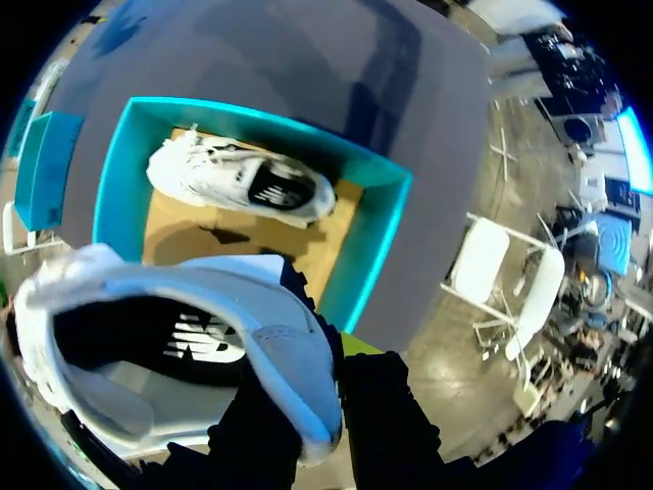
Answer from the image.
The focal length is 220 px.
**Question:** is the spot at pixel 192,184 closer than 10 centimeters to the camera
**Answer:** No

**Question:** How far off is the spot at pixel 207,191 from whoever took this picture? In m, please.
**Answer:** Maybe 0.22 meters.

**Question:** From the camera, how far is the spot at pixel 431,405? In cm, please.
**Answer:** It's 169 centimeters away.

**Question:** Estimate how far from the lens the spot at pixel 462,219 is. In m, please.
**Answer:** The camera is 0.39 meters from the spot at pixel 462,219.

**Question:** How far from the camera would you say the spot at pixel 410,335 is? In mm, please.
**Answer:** I'd estimate 428 millimeters.

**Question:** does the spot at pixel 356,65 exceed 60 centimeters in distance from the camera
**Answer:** No

